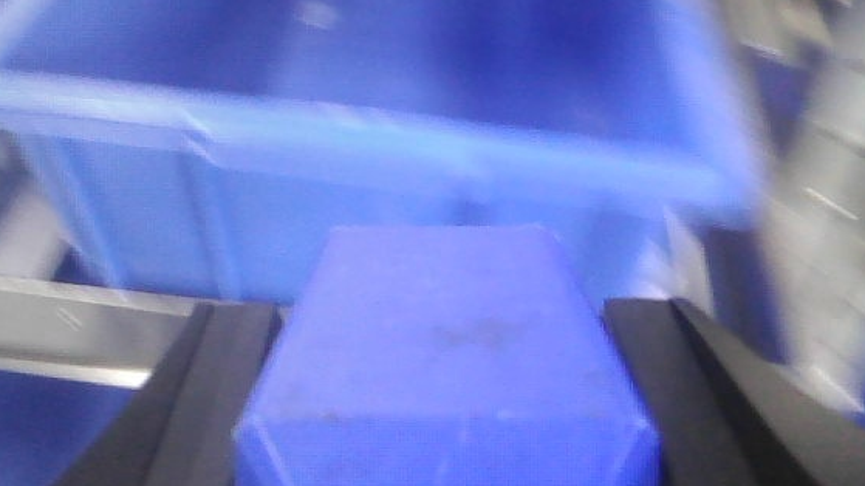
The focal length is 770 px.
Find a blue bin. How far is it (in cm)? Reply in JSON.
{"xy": [443, 398], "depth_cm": 7.8}
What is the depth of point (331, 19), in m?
0.670
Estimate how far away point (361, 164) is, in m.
0.344
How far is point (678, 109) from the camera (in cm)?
38.6
